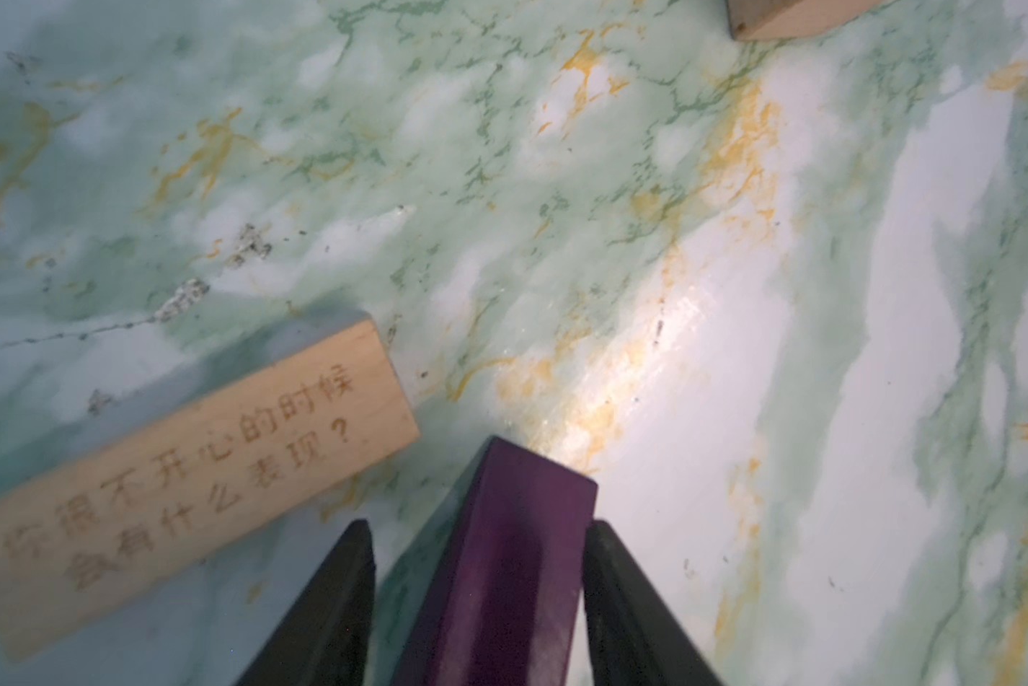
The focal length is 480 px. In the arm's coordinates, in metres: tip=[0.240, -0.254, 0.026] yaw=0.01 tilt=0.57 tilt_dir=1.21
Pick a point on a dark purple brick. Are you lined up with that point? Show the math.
Dark purple brick: at (494, 585)
Going straight down, the gripper lands at: (466, 538)
Error right in the image ≈ 0.005 m
Error up in the image ≈ -0.008 m
Image right, in the arm's axes = (cos(yaw), sin(yaw)) = (cos(0.01), sin(0.01)) = (1.000, 0.010)
Image up, in the arm's axes = (-sin(yaw), cos(yaw)) = (-0.010, 1.000)
Move = error right × image right + error up × image up = 0.005 × (1.000, 0.010) + (-0.008) × (-0.010, 1.000) = (0.005, -0.008) m
Goal = tip + move = (0.240, -0.254) + (0.005, -0.008) = (0.245, -0.262) m
Length of the move = √(0.005² + (-0.008)²) = 0.009 m
Lined up (within 0.02 m)? 0.009 < 0.02, so yes
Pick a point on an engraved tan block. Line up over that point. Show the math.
Engraved tan block: at (181, 480)
Going straight down, the gripper lands at: (466, 538)
Error right in the image ≈ -0.053 m
Error up in the image ≈ 0.015 m
Image right, in the arm's axes = (cos(yaw), sin(yaw)) = (cos(0.01), sin(0.01)) = (1.000, 0.010)
Image up, in the arm's axes = (-sin(yaw), cos(yaw)) = (-0.010, 1.000)
Move = error right × image right + error up × image up = -0.053 × (1.000, 0.010) + 0.015 × (-0.010, 1.000) = (-0.053, 0.014) m
Goal = tip + move = (0.240, -0.254) + (-0.053, 0.014) = (0.187, -0.240) m
Length of the move = √((-0.053)² + 0.014²) = 0.055 m
Already lined up (within 0.02 m)? 0.055 ≥ 0.02, so no
